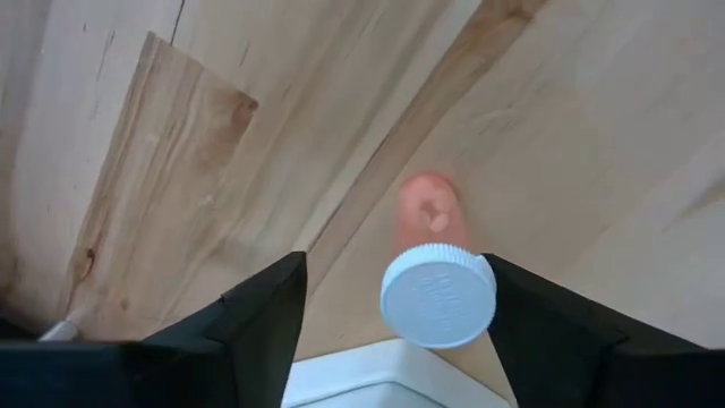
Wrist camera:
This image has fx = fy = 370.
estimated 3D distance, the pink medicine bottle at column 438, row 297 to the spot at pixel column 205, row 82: 11 centimeters
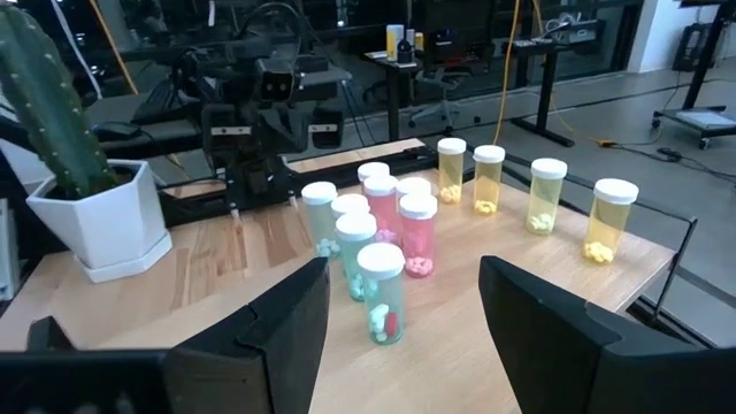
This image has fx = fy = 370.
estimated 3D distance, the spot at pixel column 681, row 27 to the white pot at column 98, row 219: 614 centimeters
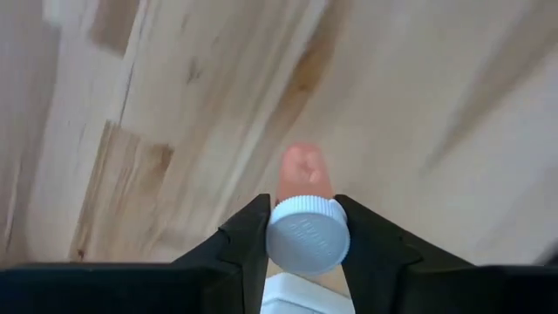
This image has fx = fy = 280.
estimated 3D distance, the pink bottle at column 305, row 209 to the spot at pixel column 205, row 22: 11 centimeters
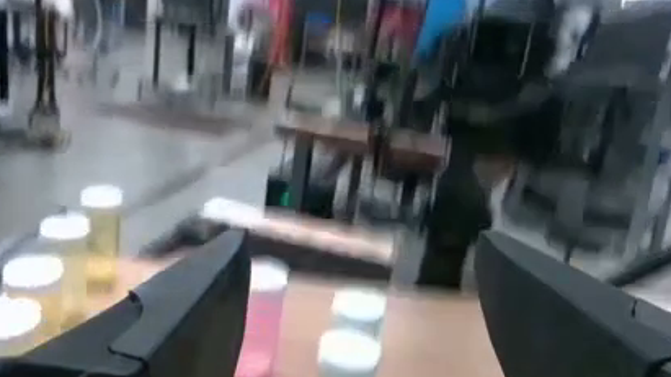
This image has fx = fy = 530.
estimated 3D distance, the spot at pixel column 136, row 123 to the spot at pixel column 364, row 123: 364 centimeters
